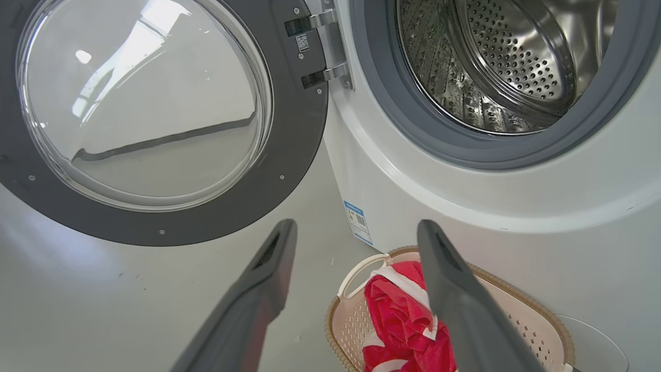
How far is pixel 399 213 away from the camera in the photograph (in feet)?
1.85

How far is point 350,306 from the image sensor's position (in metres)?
0.50

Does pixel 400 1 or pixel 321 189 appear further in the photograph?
pixel 321 189

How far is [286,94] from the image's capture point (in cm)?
48.4

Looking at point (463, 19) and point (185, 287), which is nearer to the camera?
point (463, 19)

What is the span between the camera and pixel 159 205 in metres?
0.47

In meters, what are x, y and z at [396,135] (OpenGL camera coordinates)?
(0.106, 0.082, -0.497)

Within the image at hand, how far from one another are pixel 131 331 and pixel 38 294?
0.54 meters

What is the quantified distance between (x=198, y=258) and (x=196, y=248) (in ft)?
0.19

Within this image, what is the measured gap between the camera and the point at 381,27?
462mm

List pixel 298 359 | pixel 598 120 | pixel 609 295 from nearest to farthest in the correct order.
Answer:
1. pixel 598 120
2. pixel 609 295
3. pixel 298 359

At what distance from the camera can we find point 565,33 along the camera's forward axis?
21.71 inches

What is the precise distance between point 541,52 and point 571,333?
0.53m

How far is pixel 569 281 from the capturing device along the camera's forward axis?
34.7cm

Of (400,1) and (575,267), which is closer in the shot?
(575,267)

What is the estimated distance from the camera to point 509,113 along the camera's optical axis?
670 millimetres

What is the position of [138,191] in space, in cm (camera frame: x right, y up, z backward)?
(-27.8, -0.8, -45.1)

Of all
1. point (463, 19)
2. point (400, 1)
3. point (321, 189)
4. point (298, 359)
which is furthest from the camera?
point (321, 189)

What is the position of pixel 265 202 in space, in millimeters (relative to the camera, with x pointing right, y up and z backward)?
(-117, -29, -550)

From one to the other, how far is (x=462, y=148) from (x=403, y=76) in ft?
0.56

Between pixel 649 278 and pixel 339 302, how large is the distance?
1.263ft

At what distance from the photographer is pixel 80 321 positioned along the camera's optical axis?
0.87 m

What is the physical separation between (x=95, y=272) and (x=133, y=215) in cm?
81.3
